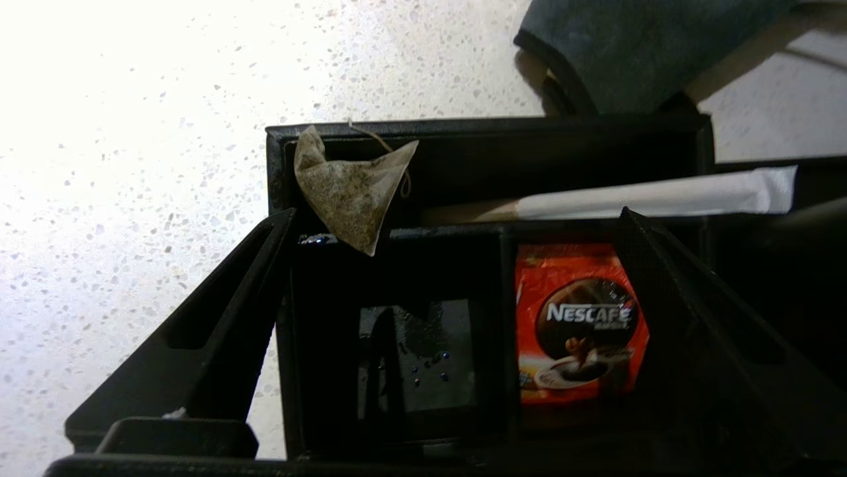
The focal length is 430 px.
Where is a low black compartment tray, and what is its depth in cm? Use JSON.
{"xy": [490, 142], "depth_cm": 15.2}
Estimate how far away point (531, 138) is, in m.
0.152
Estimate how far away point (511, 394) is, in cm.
15.4
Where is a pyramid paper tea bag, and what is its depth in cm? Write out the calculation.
Location: (347, 188)
Opposite edges: (294, 170), (392, 198)
Apparent span = √((392 − 294)² + (198 − 170)²) = 102 px
True span ≈ 3.2 cm
Depth = focal length × true span / apparent span = 430 × 3.2 / 102 = 13.5 cm
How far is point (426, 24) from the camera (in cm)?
25.8
